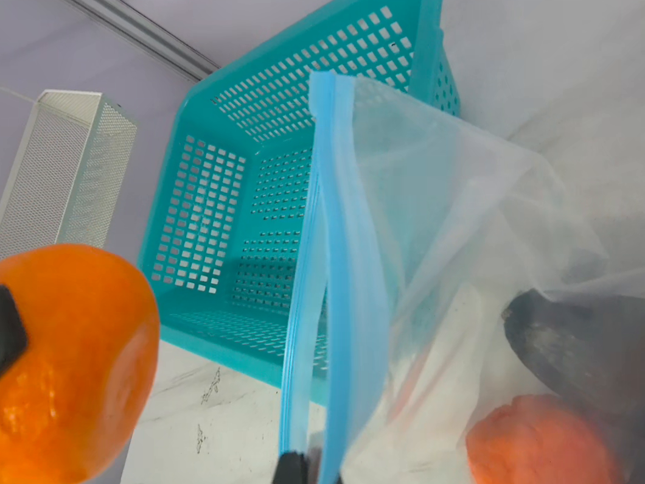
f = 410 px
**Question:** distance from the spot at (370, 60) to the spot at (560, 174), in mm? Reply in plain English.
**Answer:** 162mm

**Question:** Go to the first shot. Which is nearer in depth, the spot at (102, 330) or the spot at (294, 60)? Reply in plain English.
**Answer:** Closer: the spot at (102, 330)

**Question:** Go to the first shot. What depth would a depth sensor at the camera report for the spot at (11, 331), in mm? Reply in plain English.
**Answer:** Around 83mm.

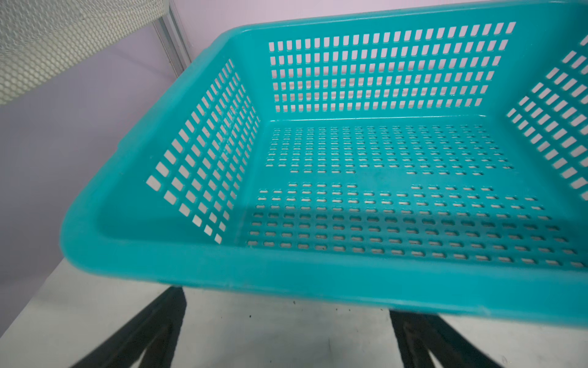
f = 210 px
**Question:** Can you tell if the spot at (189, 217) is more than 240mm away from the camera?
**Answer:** no

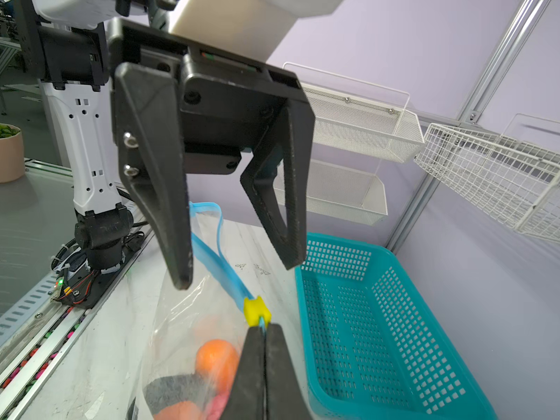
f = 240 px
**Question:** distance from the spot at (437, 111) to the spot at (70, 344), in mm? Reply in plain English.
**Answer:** Roughly 903mm in a straight line.

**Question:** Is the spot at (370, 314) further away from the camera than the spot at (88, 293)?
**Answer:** yes

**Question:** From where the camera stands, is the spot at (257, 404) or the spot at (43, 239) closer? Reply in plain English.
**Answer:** The spot at (257, 404) is the nearer one.

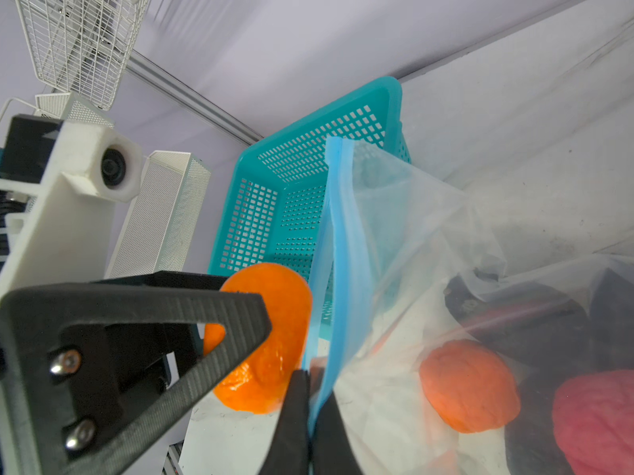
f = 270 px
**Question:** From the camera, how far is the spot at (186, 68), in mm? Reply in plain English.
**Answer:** It's about 532mm away.

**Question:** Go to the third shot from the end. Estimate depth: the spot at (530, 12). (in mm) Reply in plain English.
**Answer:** Roughly 196mm from the viewpoint.

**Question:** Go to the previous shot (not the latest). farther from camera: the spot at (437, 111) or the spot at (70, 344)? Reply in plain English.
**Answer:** I'd go with the spot at (437, 111).

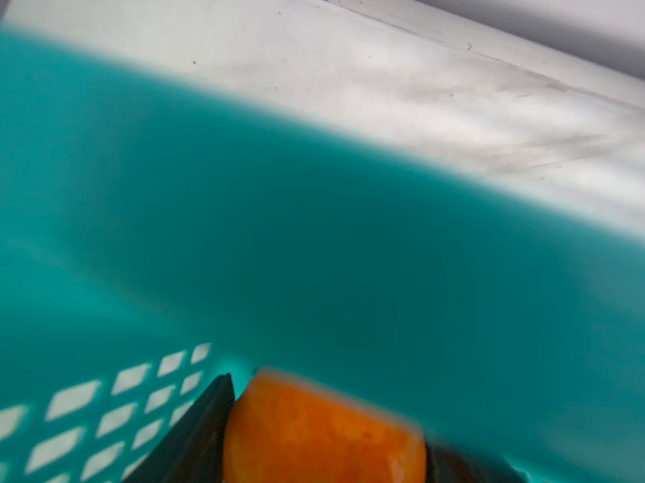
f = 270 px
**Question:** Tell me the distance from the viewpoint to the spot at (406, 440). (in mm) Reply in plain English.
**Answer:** 73mm, roughly.

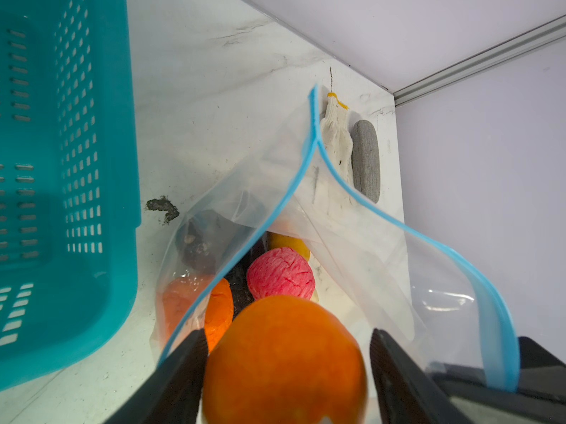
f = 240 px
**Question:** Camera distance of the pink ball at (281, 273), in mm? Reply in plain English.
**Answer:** Maybe 236mm.

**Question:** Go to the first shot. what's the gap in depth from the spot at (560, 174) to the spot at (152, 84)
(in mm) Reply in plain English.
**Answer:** By about 362mm.

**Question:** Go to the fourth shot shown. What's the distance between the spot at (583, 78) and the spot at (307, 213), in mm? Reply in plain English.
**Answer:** They're about 365mm apart.

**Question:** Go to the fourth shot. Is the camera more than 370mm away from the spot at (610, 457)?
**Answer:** no

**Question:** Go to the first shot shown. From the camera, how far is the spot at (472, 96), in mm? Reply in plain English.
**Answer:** The spot at (472, 96) sits about 330mm away.

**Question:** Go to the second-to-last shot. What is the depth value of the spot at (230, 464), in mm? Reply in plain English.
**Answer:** Roughly 70mm from the viewpoint.

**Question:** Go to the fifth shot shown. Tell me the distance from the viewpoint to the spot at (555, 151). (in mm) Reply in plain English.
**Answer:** The spot at (555, 151) sits about 115mm away.

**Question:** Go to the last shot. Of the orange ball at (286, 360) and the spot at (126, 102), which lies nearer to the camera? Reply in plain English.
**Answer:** The closer one is the orange ball at (286, 360).

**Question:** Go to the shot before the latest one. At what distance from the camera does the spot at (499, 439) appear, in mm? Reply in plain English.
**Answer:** I'd estimate 104mm.

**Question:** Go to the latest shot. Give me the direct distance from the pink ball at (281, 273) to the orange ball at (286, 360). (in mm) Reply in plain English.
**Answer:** Looks like 162mm.

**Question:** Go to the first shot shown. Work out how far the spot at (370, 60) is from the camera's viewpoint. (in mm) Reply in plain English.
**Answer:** 333mm or so.

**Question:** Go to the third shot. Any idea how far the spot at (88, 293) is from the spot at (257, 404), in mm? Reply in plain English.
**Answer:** Approximately 510mm.

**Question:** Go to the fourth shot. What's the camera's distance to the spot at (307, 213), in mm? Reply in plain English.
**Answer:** Looks like 483mm.

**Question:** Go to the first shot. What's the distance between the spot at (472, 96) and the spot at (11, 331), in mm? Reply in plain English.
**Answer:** Roughly 332mm in a straight line.

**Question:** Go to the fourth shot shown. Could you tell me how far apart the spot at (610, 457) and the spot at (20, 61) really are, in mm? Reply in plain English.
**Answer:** Roughly 811mm in a straight line.

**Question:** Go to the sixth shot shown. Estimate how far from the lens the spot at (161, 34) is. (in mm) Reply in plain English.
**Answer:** That's 266mm.

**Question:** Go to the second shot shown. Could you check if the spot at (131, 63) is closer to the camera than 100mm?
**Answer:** no

